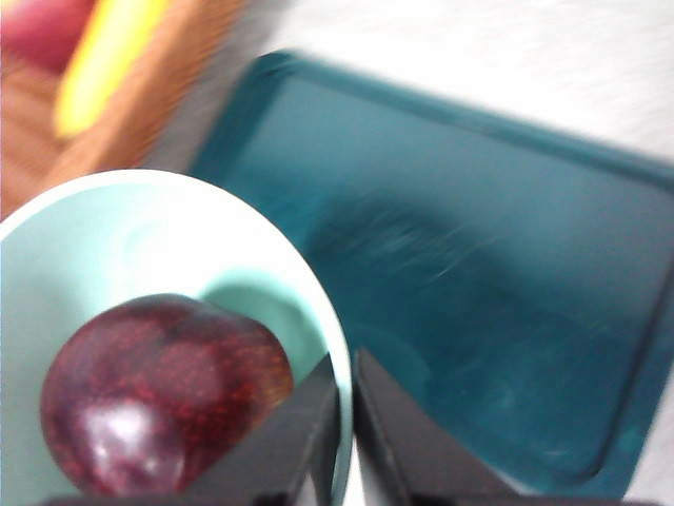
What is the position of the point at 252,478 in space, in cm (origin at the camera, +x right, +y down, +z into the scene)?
(-1.4, 3.3, 7.0)

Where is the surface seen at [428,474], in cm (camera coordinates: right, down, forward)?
(1.2, 3.3, 7.0)

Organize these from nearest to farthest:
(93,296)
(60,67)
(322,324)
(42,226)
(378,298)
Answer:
(322,324)
(42,226)
(93,296)
(378,298)
(60,67)

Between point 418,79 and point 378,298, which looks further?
point 418,79

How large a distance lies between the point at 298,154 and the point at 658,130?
186 mm

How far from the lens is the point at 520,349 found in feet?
0.718

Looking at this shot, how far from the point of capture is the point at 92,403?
0.361 feet

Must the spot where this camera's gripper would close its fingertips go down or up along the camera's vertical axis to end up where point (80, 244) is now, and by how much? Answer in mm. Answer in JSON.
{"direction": "up", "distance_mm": 32}

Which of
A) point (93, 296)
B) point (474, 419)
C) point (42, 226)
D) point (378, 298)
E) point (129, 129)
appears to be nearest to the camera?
point (42, 226)

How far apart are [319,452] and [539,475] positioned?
15.7 centimetres

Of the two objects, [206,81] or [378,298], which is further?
[206,81]

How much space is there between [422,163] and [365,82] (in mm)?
63

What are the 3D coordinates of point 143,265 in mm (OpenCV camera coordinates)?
(-66, 4, 156)

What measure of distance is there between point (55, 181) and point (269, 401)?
0.176 m

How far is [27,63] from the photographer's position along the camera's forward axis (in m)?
0.301

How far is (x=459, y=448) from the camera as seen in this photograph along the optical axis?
7.7 centimetres

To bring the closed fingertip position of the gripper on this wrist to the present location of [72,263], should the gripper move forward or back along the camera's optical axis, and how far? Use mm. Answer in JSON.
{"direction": "forward", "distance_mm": 24}

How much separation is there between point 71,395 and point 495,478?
97 mm

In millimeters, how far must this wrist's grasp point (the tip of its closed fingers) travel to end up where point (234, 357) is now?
30

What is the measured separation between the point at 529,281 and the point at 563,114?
9.2 centimetres

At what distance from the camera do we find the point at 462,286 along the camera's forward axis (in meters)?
0.233

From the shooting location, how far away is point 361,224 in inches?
10.00

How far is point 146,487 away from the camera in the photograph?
0.348 ft

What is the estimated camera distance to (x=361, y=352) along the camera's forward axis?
0.391 ft

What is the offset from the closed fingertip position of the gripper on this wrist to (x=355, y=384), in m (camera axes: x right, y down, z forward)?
(0.001, 0.000, -0.017)

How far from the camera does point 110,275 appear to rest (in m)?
0.156

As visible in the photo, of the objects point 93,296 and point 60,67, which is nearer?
point 93,296
